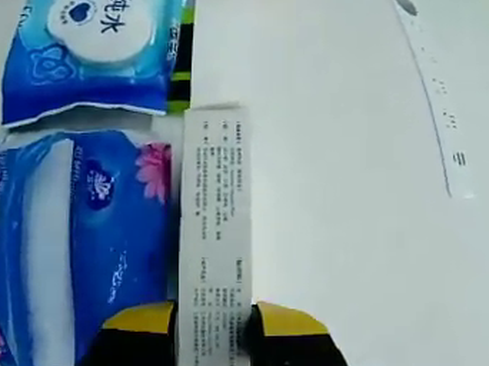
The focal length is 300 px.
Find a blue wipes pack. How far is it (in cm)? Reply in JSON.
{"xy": [95, 43], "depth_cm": 15.9}
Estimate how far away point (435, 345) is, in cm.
18.1
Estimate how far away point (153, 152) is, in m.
0.136
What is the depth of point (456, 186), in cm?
23.1
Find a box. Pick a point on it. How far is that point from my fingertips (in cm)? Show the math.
Where the fingertips would meet: pixel (238, 285), depth ≈ 12.8 cm
Box: pixel (216, 230), depth ≈ 11.6 cm
Ahead = object depth - fingertip depth = 11.6 - 12.8 = -1.2 cm
Right of the fingertips ≈ -1.0 cm
Down from the fingertips ≈ -2.9 cm
Distance = sqrt(ahead^2 + right^2 + down^2) = sqrt((-1.2)^2 + (-1.0)^2 + (-2.9)^2) = 3.3 cm
